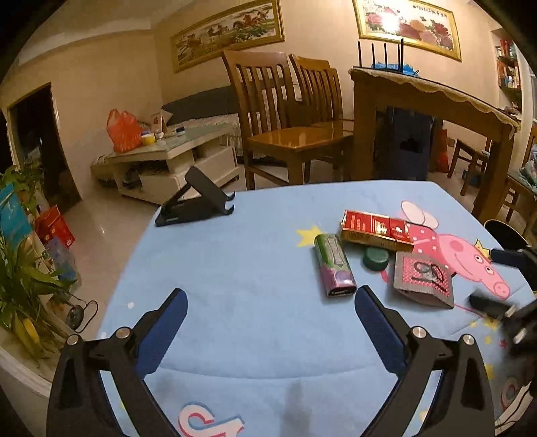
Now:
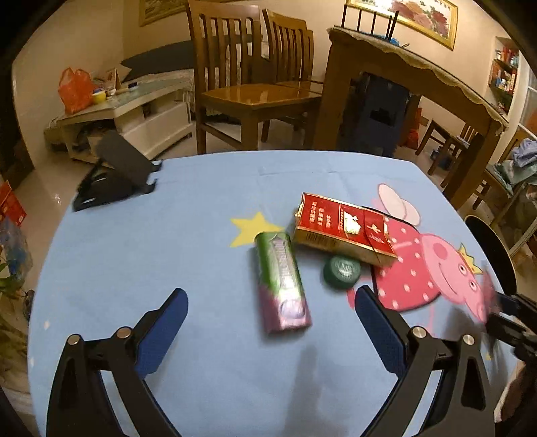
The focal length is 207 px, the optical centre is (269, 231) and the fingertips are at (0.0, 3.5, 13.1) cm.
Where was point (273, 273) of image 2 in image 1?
[329, 255]
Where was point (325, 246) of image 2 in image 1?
[362, 240]
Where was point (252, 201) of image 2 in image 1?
[308, 218]
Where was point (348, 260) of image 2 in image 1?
[379, 249]
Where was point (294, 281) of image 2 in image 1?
[343, 261]
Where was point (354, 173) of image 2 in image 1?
[383, 195]
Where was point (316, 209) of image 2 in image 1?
[355, 220]
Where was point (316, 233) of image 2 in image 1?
[355, 232]
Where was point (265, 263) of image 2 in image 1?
[323, 251]
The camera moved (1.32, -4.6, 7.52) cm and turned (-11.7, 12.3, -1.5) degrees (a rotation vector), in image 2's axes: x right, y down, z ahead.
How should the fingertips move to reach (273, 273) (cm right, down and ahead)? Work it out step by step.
Same point in image 1: (329, 255)
Lens distortion: small
With the camera's turn undone = (329, 255) rotated by (11.7, -12.3, 1.5) degrees = (283, 213)
Parallax in y = 213 - 273 = -60 px
Pixels from centre = 213 - 231 = -18 px
Depth = (focal length * move down - pixels from centre * move ahead) / parallax = (207 * (-4.6) - (-18) * 7.52) / (-60) = (-952.2 - (-135.36)) / (-60) = -816.84 / (-60) = 13.6 cm
Right of the camera = (x - centre x) * depth / focal length = (273 - 269) * 13.6 / 207 = 0.3 cm
Down from the camera = (y - centre y) * depth / focal length = (273 - 231) * 13.6 / 207 = 2.8 cm
Offset = (right, down, depth) - fingertips = (0.3, 2.8, 13.6) - (0.0, 3.5, 13.1) = (0.3, -0.7, 0.5) cm
Between the fingers? maybe
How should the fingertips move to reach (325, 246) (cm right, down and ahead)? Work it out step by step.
Same point in image 1: (362, 240)
Lens distortion: small
With the camera's turn undone = (362, 240) rotated by (11.7, -12.3, 1.5) degrees = (313, 200)
Parallax in y = 200 - 246 = -46 px
Pixels from centre = 200 - 231 = -31 px
Depth = (focal length * move down - pixels from centre * move ahead) / parallax = (207 * (-4.6) - (-31) * 7.52) / (-46) = (-952.2 - (-233.12)) / (-46) = -719.08 / (-46) = 15.6 cm
Right of the camera = (x - centre x) * depth / focal length = (325 - 269) * 15.6 / 207 = 4.2 cm
Down from the camera = (y - centre y) * depth / focal length = (246 - 231) * 15.6 / 207 = 1.1 cm
Offset = (right, down, depth) - fingertips = (4.2, 1.1, 15.6) - (0.0, 3.5, 13.1) = (4.2, -2.4, 2.5) cm
Between the fingers? no
